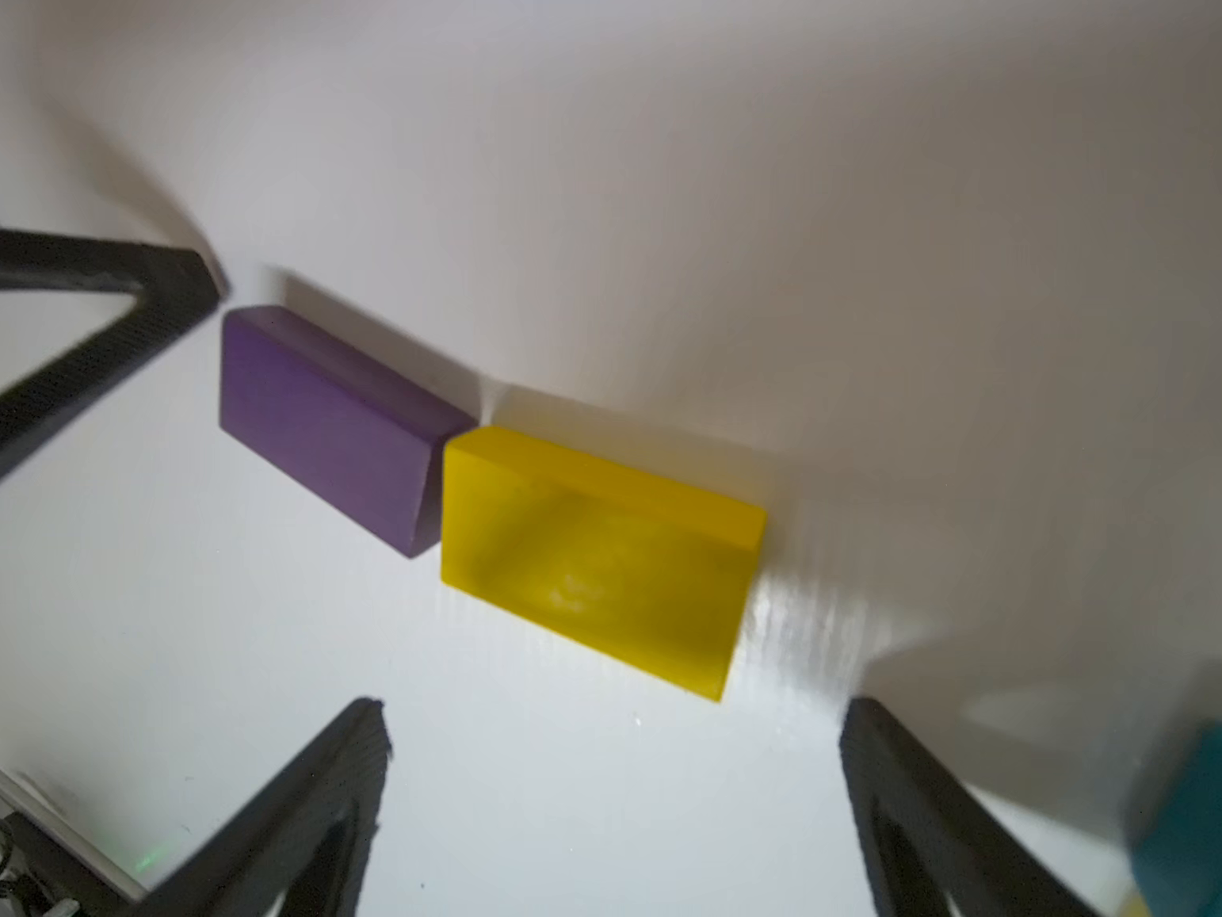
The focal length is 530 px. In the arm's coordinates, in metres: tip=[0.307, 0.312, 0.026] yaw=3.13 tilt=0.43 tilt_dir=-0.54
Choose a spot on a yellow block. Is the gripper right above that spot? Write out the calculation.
Yellow block: at (596, 558)
Where the gripper would land: (644, 665)
Offset right in the image ≈ -0.004 m
Offset up in the image ≈ 0.030 m
Image right, in the arm's axes = (cos(yaw), sin(yaw)) = (cos(3.13), sin(3.13)) = (-1.000, 0.012)
Image up, in the arm's axes = (-sin(yaw), cos(yaw)) = (-0.012, -1.000)
Move = offset right × image right + offset up × image up = -0.004 × (-1.000, 0.012) + 0.030 × (-0.012, -1.000) = (0.004, -0.030) m
Target = tip + move = (0.307, 0.312) + (0.004, -0.030) = (0.311, 0.282) m
Length of the move = √(0.004² + (-0.030)²) = 0.030 m
Lined up (within 0.02 m)? 0.030 ≥ 0.02, so no
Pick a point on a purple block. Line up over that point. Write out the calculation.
Purple block: at (333, 428)
Where the gripper would land: (644, 665)
Offset right in the image ≈ -0.065 m
Offset up in the image ≈ 0.046 m
Image right, in the arm's axes = (cos(yaw), sin(yaw)) = (cos(3.13), sin(3.13)) = (-1.000, 0.012)
Image up, in the arm's axes = (-sin(yaw), cos(yaw)) = (-0.012, -1.000)
Move = offset right × image right + offset up × image up = -0.065 × (-1.000, 0.012) + 0.046 × (-0.012, -1.000) = (0.064, -0.047) m
Target = tip + move = (0.307, 0.312) + (0.064, -0.047) = (0.371, 0.265) m
Length of the move = √(0.064² + (-0.047)²) = 0.079 m
Lined up to begin with (within 0.02 m)? 0.079 ≥ 0.02, so no
